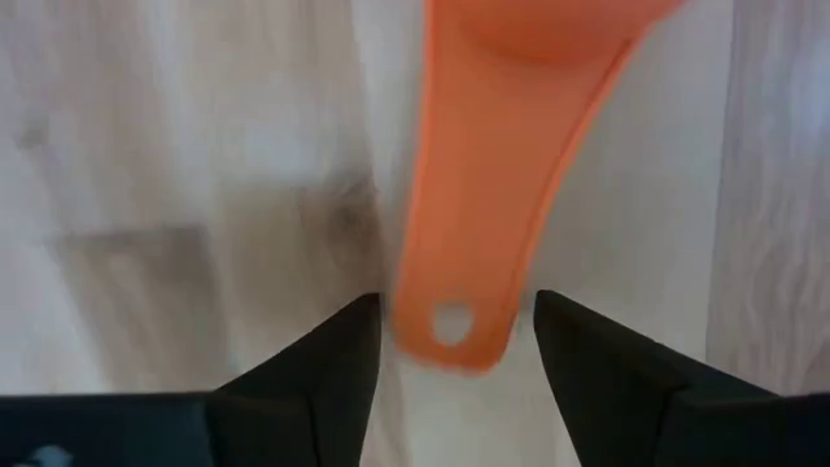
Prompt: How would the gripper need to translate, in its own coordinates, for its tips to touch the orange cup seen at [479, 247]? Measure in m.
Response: right by 0.005 m / up by 0.016 m / forward by 0.005 m

